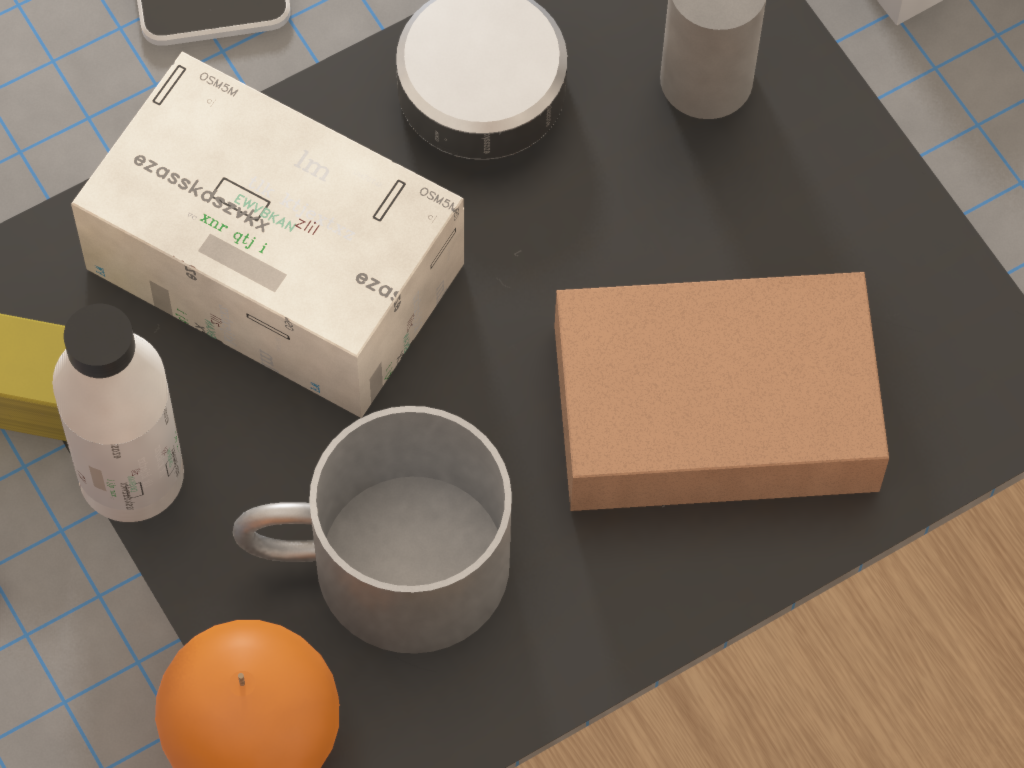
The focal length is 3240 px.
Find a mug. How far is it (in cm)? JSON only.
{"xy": [401, 529], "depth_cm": 153.2}
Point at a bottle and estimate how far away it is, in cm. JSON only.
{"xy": [117, 416], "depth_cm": 143.5}
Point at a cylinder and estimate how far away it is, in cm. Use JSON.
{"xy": [710, 54], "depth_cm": 157.5}
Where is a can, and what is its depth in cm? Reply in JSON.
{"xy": [481, 75], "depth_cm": 160.1}
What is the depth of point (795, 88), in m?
1.641
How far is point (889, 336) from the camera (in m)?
1.583
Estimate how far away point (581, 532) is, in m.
1.537
